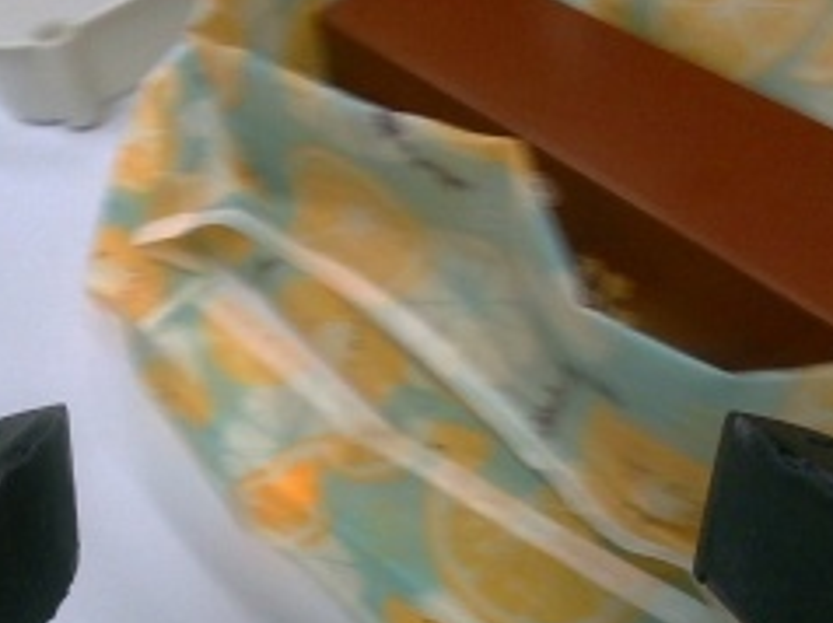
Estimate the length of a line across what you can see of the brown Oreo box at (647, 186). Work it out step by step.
True span ≈ 5.7 cm
Endpoints: (609, 269), (702, 69)
Apparent span = √((702 - 609)² + (269 - 69)²) = 221 px
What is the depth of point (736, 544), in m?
0.085
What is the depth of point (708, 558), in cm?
8.9
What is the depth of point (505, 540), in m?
0.172
